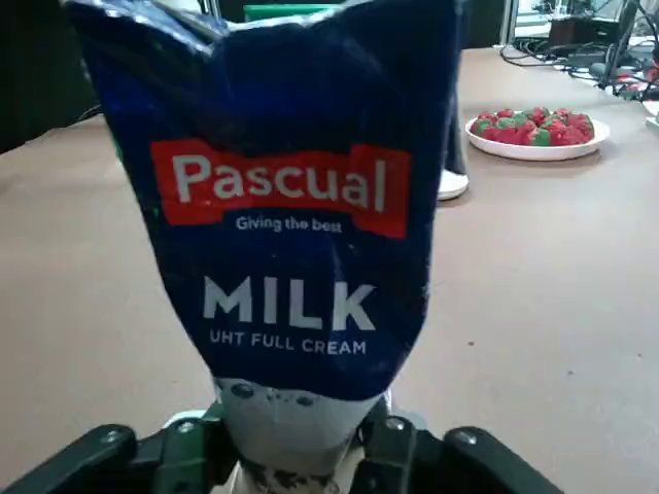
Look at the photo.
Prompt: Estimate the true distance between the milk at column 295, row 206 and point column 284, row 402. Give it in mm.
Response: 50

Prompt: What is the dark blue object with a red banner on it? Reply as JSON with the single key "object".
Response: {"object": "milk package"}

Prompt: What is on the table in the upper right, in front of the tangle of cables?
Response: A plate of strawberries

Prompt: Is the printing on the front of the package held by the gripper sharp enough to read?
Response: Yes, it's clearly readable

